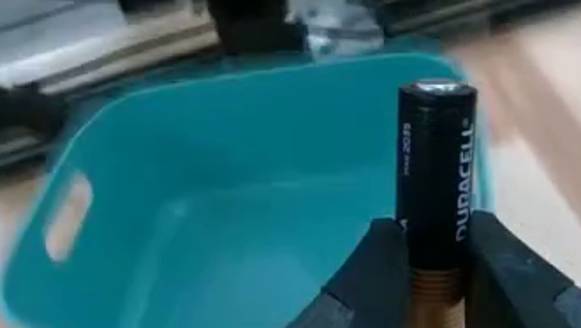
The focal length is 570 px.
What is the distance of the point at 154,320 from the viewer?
0.32 m

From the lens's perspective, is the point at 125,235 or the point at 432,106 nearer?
the point at 432,106

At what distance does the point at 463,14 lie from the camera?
0.41 m

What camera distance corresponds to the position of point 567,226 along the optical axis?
28.4cm

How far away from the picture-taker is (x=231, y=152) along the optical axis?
0.35 metres

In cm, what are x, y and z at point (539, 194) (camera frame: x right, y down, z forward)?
(13.9, 1.7, 30.3)

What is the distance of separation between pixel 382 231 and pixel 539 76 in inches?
12.44

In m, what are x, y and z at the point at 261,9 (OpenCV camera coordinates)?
(-0.018, -0.101, 0.376)

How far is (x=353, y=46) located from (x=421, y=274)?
0.32m

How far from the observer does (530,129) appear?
33.6cm

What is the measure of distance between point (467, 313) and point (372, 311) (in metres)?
0.03

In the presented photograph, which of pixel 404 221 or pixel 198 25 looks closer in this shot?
pixel 404 221

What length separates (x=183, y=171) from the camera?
36.1 cm

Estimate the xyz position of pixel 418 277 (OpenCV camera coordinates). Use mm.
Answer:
(22, 20, 98)

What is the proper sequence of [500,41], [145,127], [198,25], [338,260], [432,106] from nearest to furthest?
[432,106] → [338,260] → [145,127] → [500,41] → [198,25]

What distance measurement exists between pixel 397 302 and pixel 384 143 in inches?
10.38

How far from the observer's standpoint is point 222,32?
1.283ft

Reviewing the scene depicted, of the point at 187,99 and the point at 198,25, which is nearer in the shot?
the point at 187,99

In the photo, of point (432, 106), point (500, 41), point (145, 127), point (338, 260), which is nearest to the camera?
point (432, 106)

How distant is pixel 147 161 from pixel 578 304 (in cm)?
30.2

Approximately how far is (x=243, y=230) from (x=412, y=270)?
250mm

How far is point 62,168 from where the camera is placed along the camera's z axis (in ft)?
0.98

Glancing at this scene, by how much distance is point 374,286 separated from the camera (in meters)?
0.08
